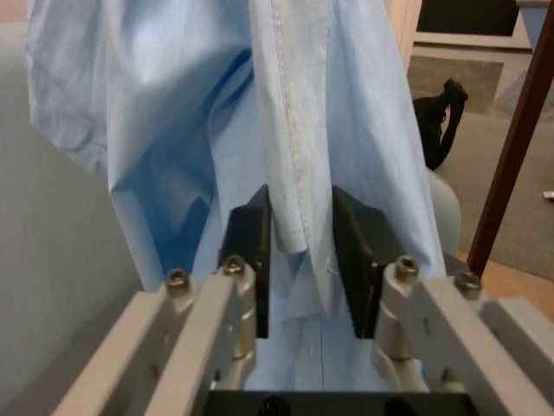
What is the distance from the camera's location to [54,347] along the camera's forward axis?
482 mm

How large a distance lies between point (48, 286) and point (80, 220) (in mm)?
92

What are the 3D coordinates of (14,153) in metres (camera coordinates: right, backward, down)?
(-0.380, -0.409, -0.059)

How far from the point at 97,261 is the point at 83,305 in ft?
0.208

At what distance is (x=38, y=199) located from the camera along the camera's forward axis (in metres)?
0.439

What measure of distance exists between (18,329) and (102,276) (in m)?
0.132

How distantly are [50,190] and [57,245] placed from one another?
0.071 m

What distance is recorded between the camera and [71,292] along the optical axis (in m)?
0.496

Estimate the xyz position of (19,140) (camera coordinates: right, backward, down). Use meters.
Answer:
(-0.376, -0.412, -0.074)

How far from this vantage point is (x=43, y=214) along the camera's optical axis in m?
0.447

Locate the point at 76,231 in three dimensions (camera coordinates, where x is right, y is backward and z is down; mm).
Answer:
(-349, -492, 31)

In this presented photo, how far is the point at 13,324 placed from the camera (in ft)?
1.409

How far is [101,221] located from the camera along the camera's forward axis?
53.0cm

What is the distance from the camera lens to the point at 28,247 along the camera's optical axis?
436 millimetres

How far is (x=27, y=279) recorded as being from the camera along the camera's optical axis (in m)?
0.438

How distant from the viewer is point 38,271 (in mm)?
450

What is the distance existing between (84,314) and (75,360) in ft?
0.256
